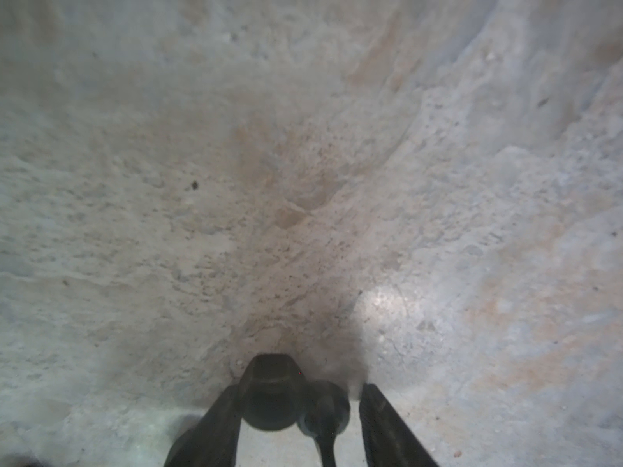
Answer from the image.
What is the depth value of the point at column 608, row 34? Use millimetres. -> 70 mm
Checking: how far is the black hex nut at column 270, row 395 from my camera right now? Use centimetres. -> 8.0 cm
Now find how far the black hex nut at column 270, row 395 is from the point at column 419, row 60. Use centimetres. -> 9.8 cm
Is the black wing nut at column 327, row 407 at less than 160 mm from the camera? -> yes
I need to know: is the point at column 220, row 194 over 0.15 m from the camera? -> no
